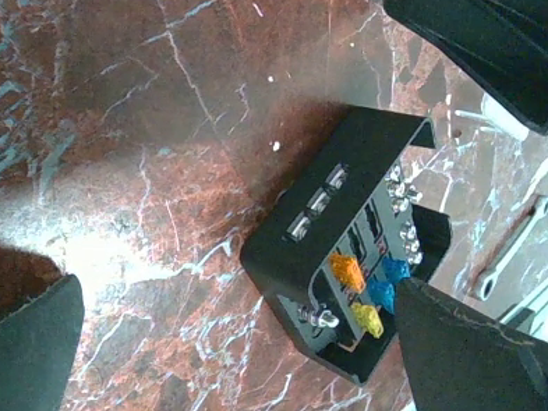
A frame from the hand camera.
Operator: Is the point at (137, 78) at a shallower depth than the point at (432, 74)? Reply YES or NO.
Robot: YES.
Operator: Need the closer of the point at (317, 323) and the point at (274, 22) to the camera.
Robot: The point at (274, 22).
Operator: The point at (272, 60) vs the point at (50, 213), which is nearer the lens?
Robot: The point at (50, 213).
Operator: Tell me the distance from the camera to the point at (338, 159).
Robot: 21 centimetres.
